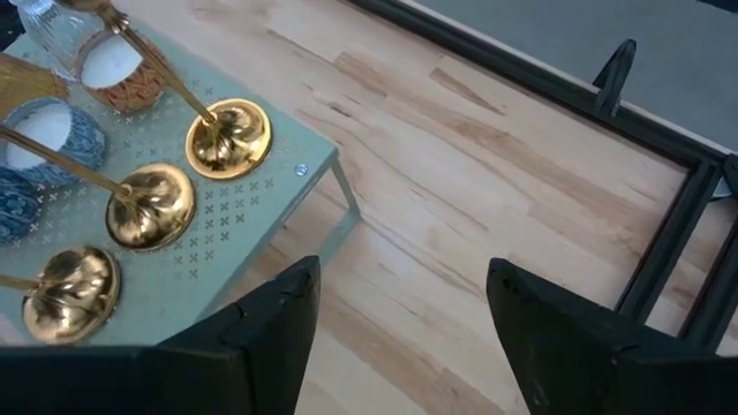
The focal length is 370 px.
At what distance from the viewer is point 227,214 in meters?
0.263

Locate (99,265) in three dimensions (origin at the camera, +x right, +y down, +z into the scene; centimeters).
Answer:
(-18.3, 3.8, 25.0)

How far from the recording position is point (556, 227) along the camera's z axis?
388 millimetres

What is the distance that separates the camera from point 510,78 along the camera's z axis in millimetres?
452

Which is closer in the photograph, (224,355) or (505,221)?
(224,355)

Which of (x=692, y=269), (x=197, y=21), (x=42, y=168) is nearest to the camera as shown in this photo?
(x=42, y=168)

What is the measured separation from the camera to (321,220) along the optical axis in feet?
1.374

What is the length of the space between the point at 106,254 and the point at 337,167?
0.592ft

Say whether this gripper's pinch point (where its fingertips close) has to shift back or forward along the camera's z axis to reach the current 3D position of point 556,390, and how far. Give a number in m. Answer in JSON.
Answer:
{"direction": "back", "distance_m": 0.036}

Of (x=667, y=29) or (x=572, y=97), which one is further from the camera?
(x=667, y=29)

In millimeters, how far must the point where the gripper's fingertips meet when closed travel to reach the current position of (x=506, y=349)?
33

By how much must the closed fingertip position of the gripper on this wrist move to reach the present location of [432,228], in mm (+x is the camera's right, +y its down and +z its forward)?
(58, 2, 293)

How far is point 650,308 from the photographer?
1.115 ft

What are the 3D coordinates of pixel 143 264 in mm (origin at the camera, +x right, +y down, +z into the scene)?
(-157, 38, 258)

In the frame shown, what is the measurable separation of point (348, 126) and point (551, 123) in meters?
0.236

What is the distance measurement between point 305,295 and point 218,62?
1.688 feet

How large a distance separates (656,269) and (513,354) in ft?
1.157

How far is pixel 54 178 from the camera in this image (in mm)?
265

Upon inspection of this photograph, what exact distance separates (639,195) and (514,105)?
0.164 metres

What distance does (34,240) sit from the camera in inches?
10.72

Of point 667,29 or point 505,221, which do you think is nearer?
point 505,221

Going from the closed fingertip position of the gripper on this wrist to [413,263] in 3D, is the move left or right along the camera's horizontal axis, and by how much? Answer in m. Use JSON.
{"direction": "right", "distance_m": 0.035}

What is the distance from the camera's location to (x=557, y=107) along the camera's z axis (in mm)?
433

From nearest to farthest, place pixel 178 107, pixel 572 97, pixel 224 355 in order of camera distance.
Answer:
pixel 224 355, pixel 178 107, pixel 572 97

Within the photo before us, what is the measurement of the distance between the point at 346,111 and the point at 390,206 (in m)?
0.138

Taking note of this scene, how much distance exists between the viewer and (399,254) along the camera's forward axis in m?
0.397

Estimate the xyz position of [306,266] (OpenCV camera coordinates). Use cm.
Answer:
(-1.6, 1.5, 9.6)
